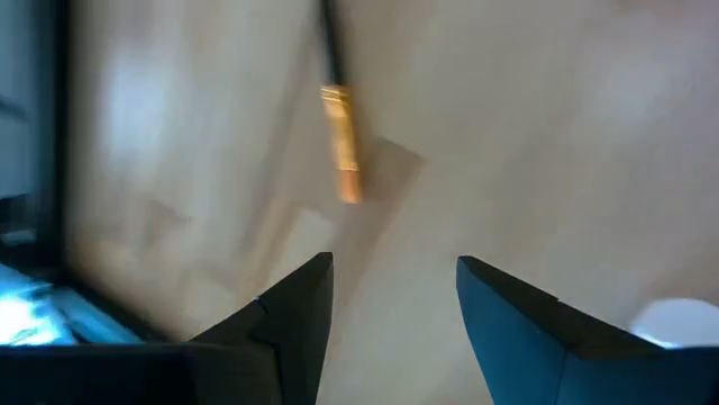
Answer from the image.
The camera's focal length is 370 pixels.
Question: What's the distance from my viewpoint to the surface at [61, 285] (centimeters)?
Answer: about 26.5 cm

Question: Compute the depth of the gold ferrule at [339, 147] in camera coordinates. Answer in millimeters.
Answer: about 176 mm

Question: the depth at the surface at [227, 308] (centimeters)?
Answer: about 23.8 cm

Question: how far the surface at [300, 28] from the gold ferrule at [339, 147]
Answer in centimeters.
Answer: about 5.7 cm

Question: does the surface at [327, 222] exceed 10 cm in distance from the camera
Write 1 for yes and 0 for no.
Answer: 1

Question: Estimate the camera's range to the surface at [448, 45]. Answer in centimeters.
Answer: about 14.7 cm

